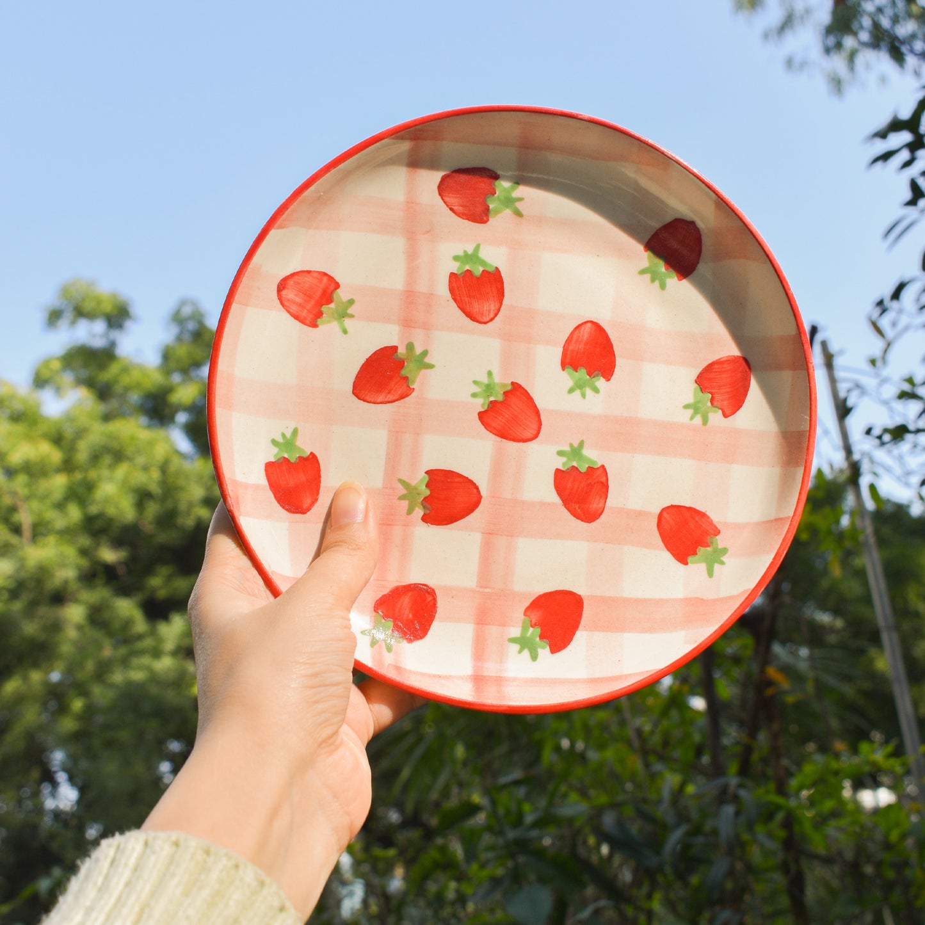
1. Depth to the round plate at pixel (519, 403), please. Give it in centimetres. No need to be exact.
39 centimetres.
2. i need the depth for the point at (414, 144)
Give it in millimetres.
363 millimetres.
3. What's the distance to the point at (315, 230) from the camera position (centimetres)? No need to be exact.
36 centimetres.
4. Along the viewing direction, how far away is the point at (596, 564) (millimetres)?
387 millimetres.
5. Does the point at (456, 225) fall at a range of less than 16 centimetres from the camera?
No.
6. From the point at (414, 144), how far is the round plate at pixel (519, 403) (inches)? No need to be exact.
4 inches.
